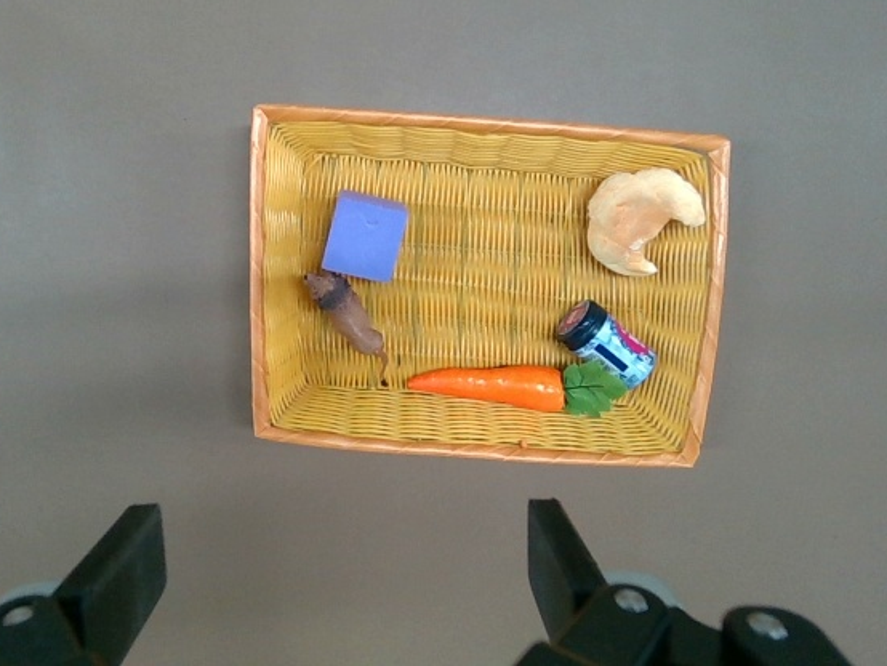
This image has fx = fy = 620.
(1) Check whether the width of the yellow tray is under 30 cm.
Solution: No
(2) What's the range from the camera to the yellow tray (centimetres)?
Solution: 54.1 cm.
